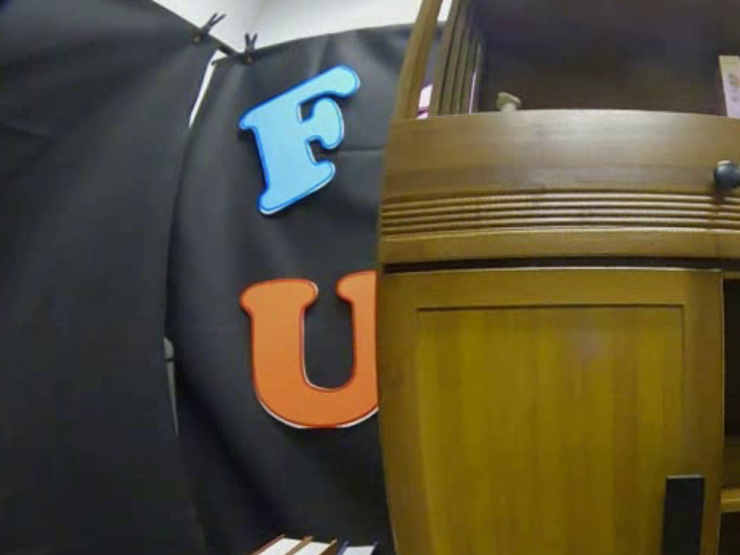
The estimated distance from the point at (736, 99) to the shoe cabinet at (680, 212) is 0.368 metres.
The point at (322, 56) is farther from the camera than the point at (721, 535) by 0.564 metres.
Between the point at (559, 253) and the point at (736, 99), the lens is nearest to the point at (559, 253).
